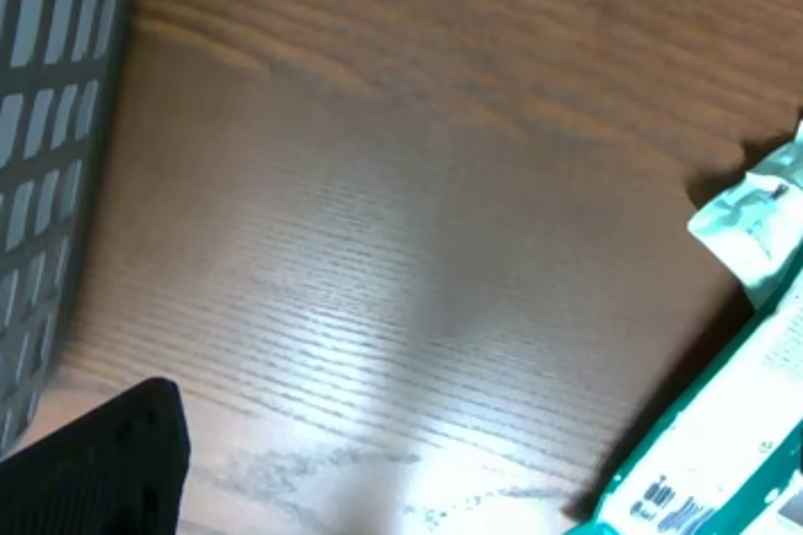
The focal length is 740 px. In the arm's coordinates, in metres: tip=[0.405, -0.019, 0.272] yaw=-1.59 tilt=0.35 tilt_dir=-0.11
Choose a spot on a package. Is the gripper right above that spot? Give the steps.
Package: at (749, 226)
Going straight down, the gripper lands at: (464, 164)
Offset right in the image ≈ 0.138 m
Offset up in the image ≈ -0.025 m
Image right, in the arm's axes = (cos(yaw), sin(yaw)) = (cos(-1.59), sin(-1.59)) = (-0.019, -1.000)
Image up, in the arm's axes = (-sin(yaw), cos(yaw)) = (1.000, -0.019)
Move = offset right × image right + offset up × image up = 0.138 × (-0.019, -1.000) + (-0.025) × (1.000, -0.019) = (-0.028, -0.138) m
New position = tip + move = (0.405, -0.019) + (-0.028, -0.138) = (0.377, -0.157) m
Distance to move = √((-0.028)² + (-0.138)²) = 0.141 m
Lined up (within 0.02 m)? 0.141 ≥ 0.02, so no
